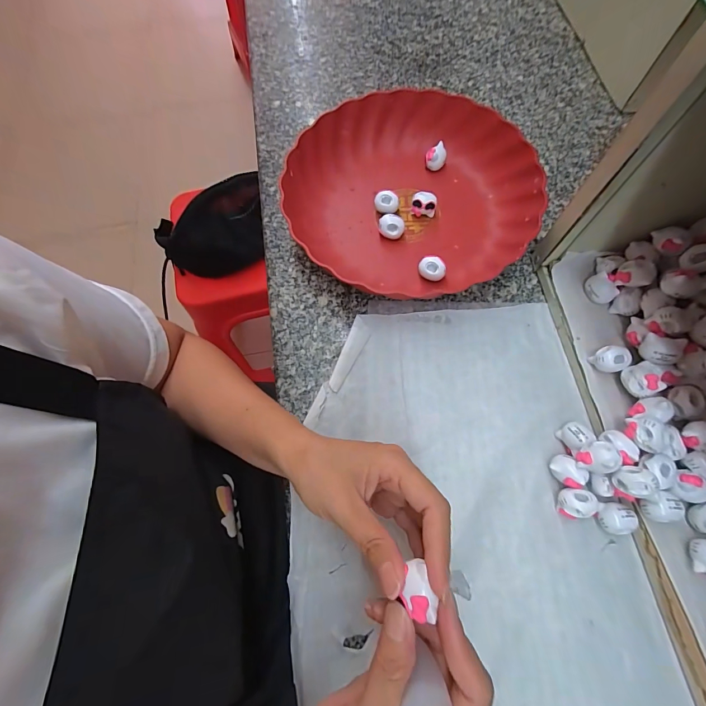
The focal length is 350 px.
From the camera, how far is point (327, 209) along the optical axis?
38.5 cm

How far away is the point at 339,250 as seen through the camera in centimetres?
35.9

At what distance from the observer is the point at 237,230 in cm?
63.5

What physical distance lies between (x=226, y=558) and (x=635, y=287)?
39.0 cm

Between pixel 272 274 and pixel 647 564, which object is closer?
pixel 647 564

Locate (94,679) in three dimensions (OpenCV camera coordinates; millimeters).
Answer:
(-125, 158, 168)

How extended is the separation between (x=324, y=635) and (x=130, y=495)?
16.7cm

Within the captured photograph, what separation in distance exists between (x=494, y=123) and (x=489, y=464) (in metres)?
0.334

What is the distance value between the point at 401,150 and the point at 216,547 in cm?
43.0

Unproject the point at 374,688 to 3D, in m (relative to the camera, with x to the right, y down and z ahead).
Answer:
(0.010, 0.154, 0.159)

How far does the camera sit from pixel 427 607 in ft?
0.543

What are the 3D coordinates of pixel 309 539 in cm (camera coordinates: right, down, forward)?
(-3.4, 14.4, 26.9)

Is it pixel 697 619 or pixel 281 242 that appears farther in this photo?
pixel 281 242

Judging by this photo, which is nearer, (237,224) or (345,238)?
(345,238)

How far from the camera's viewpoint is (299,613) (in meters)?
0.254

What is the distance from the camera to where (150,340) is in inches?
11.14

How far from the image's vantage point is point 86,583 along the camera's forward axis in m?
0.178

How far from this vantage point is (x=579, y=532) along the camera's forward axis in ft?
0.861

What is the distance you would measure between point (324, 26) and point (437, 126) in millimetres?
281

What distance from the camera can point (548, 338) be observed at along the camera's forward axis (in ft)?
1.038

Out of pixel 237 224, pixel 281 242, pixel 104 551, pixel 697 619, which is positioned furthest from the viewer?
pixel 237 224

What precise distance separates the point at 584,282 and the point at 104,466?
390 mm

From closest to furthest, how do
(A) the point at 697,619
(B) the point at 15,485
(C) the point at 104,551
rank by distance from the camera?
(B) the point at 15,485 < (C) the point at 104,551 < (A) the point at 697,619
